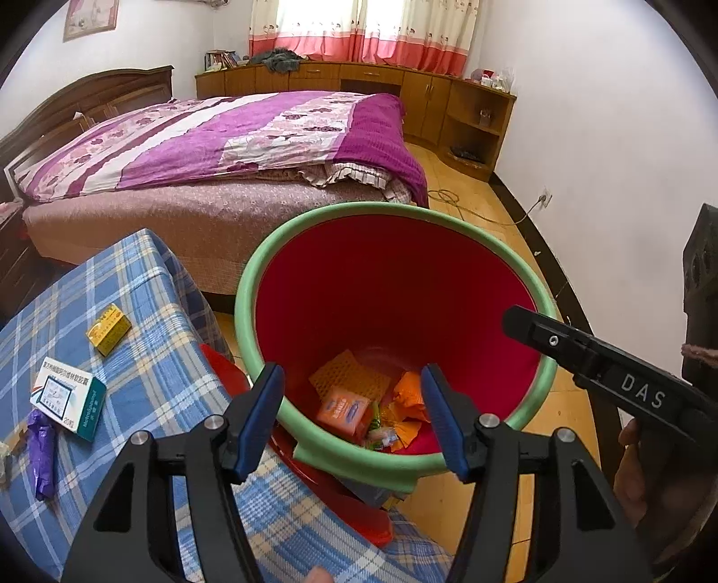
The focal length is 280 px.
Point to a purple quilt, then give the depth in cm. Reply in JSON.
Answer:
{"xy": [216, 139], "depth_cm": 59.2}

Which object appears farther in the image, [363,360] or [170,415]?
[363,360]

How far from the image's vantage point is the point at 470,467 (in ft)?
0.198

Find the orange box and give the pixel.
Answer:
(343,411)

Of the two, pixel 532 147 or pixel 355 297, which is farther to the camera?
pixel 532 147

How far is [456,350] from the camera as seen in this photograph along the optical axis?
0.320 meters

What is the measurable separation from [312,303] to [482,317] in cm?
18.5

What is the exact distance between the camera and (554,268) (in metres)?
1.124

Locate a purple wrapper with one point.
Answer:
(41, 453)

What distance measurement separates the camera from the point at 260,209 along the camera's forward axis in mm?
539

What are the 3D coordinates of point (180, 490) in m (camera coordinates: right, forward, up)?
(-0.105, 0.109, -0.116)

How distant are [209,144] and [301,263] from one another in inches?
23.31

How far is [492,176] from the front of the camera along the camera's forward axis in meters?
1.897

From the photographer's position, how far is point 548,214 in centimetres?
118.8

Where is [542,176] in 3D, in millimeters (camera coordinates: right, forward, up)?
(1086, 1227, 702)

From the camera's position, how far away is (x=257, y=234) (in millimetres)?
568

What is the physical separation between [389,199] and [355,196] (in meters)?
0.072

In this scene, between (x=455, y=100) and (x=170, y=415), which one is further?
(x=455, y=100)

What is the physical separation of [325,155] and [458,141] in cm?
216.6

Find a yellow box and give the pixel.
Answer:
(109, 329)

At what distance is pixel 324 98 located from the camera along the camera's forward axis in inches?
49.49

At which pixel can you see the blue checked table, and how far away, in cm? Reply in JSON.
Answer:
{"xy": [148, 287], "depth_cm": 21.2}
